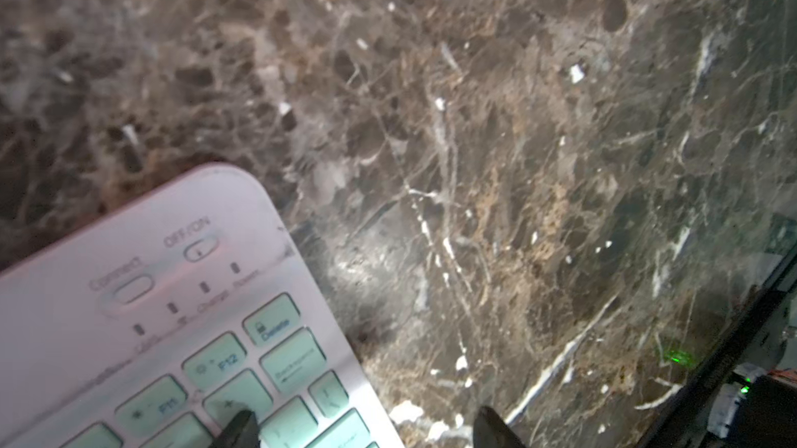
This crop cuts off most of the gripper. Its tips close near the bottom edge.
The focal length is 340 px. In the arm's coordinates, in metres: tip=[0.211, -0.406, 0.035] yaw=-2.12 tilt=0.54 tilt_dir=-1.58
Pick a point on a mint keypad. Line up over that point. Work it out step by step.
Mint keypad: pixel (40, 358)
Spot straight below the gripper: (341, 393)
Gap right in the picture: about -0.070 m
Gap up in the picture: about 0.029 m
Picture right, in the arm's axes = (cos(yaw), sin(yaw)) = (cos(-2.12), sin(-2.12)) = (-0.522, -0.853)
Picture up, in the arm's axes = (-sin(yaw), cos(yaw)) = (0.853, -0.522)
Move = gap right * picture right + gap up * picture up = -0.070 * (-0.522, -0.853) + 0.029 * (0.853, -0.522) = (0.061, 0.045) m
Target = tip + move = (0.211, -0.406) + (0.061, 0.045) = (0.272, -0.361) m
Distance to move = sqrt(0.061^2 + 0.045^2) = 0.076 m
Lined up before the move (within 0.02 m)? 0.076 >= 0.02, so no
